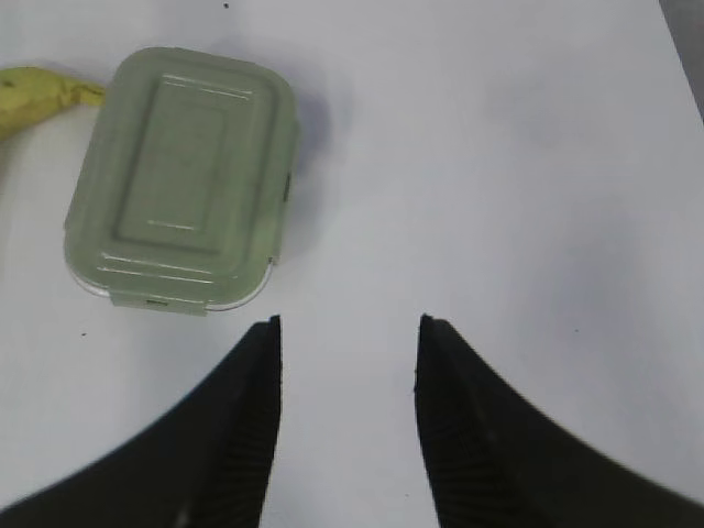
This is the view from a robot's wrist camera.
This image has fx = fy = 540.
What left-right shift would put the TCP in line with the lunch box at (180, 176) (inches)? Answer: About 3.3in to the left, I think.
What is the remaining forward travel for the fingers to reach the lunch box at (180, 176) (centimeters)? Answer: The lunch box at (180, 176) is 17.0cm ahead.
